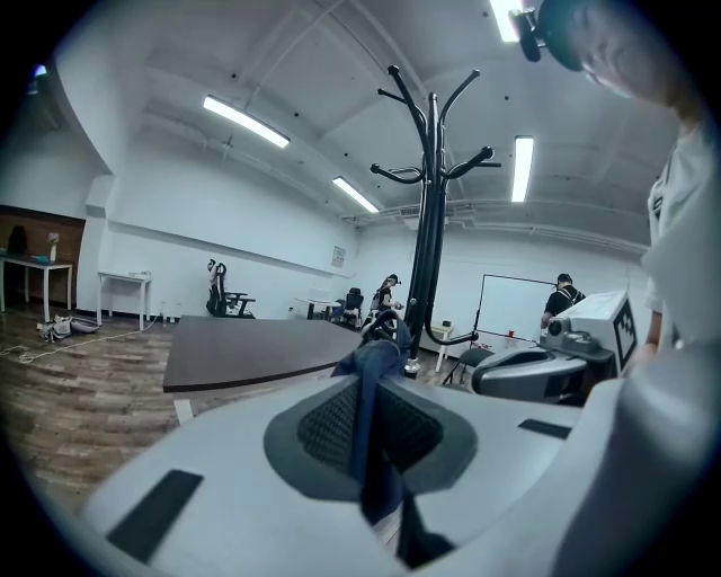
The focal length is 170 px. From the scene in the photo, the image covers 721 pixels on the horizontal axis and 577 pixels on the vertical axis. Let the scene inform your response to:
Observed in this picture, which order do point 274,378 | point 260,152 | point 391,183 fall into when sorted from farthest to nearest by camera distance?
point 391,183
point 260,152
point 274,378

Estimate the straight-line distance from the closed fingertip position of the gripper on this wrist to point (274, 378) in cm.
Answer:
59.5

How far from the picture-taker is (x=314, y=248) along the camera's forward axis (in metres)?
3.961

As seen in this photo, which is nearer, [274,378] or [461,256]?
[274,378]

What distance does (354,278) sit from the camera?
5.075 m

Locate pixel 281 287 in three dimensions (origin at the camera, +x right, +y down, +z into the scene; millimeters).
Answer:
(-1737, 5, 3485)

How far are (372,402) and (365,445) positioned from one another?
0.100ft

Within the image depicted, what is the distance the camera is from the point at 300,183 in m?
3.079

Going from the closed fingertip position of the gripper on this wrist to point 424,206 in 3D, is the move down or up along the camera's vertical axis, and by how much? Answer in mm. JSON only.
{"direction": "up", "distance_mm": 213}

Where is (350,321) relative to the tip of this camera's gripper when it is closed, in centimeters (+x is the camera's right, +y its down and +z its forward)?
(-29.5, 89.8, 456.4)

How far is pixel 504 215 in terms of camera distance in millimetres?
2621

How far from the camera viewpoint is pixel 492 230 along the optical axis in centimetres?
300.4

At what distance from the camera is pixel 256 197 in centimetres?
276.4

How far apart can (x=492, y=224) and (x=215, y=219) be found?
5.083m

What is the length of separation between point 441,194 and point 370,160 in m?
3.110

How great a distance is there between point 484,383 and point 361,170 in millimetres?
3675

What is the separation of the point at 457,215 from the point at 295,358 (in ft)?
12.117

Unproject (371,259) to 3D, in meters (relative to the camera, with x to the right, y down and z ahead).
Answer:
(0.286, -0.803, 4.816)

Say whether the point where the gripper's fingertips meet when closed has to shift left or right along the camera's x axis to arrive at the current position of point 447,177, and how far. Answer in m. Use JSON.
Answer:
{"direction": "right", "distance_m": 0.169}

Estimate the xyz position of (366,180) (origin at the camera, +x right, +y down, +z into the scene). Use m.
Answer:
(0.116, -2.265, 3.249)

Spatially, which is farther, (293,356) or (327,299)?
(327,299)

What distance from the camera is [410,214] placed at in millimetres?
3360

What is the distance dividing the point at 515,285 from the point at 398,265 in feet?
8.803

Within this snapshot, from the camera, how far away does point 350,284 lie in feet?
16.798

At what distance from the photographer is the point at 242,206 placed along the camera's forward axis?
8.589 ft

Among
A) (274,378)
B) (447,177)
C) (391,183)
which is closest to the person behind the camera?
(447,177)
